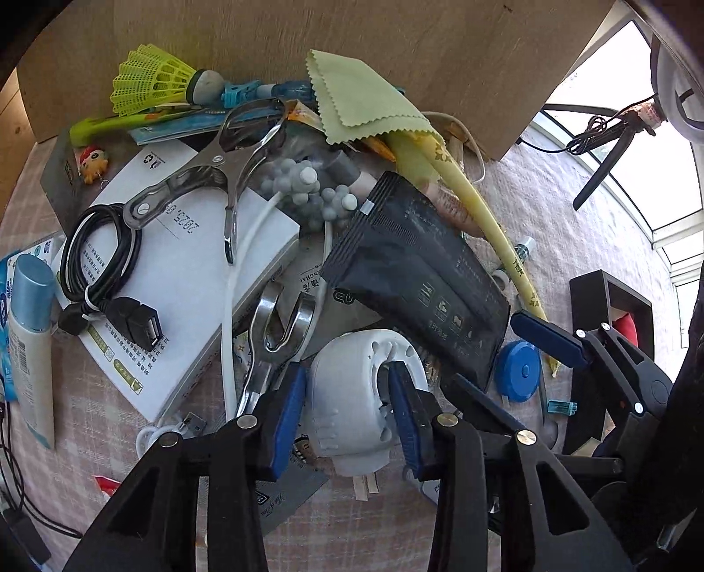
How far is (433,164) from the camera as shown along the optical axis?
13.9 centimetres

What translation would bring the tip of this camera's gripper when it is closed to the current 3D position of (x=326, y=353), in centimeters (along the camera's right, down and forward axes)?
(-0.9, -1.0, -1.1)

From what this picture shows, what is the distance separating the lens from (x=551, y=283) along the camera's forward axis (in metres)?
0.216

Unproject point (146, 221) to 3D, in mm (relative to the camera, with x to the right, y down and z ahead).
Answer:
(-96, -37, 99)

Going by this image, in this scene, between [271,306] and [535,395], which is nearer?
[271,306]

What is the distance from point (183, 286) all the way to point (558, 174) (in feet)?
1.475

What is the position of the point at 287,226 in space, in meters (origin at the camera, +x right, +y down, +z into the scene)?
(-0.028, -0.034, 0.120)

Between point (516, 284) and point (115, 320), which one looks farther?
point (516, 284)

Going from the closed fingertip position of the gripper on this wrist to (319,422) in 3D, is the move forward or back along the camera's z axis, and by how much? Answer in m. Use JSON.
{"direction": "back", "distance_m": 0.020}

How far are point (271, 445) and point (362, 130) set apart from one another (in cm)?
14.6

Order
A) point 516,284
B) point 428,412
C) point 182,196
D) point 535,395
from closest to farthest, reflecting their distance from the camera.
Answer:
point 428,412
point 182,196
point 516,284
point 535,395

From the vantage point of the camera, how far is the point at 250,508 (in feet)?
0.152

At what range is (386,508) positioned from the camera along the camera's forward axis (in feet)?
0.463

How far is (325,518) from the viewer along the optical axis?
0.131m

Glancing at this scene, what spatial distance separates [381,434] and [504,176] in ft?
0.880

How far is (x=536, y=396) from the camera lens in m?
0.187

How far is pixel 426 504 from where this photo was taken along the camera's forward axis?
0.147 metres

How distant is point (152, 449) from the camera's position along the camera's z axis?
0.188 ft

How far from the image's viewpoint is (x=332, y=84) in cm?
11.6

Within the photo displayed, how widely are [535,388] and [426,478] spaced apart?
170 mm

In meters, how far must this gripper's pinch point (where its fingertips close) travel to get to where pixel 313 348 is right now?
0.026

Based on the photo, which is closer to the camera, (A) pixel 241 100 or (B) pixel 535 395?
(A) pixel 241 100

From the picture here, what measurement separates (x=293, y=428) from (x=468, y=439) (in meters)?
0.060

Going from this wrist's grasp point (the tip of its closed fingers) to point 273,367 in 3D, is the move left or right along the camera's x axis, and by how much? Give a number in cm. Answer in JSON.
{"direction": "left", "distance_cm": 3.3}

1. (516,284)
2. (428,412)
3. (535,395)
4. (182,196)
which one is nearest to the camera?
(428,412)

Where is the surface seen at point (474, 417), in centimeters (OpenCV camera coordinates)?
(5.8, 5.4, 10.5)

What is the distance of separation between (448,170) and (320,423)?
5.91 inches
